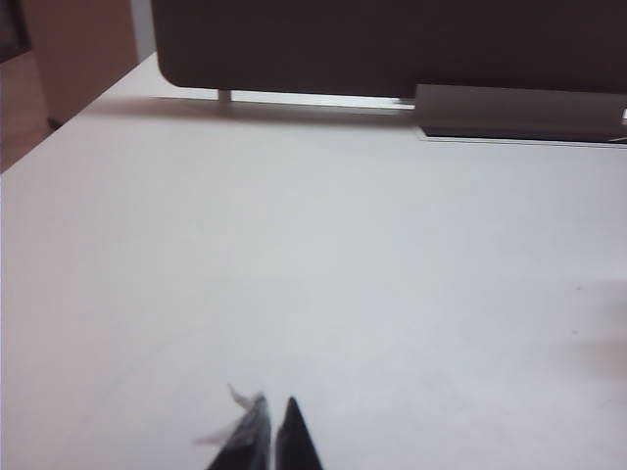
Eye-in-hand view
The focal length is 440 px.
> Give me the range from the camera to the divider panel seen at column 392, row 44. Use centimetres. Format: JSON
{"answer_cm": 70.5}
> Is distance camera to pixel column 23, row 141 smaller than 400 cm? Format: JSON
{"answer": true}
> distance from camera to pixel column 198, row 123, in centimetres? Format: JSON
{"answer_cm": 66.3}
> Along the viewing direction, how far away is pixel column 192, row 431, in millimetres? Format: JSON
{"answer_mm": 244}
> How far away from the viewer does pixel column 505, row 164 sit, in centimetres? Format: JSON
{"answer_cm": 59.8}
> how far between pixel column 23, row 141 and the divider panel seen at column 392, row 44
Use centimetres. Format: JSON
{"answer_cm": 218.5}
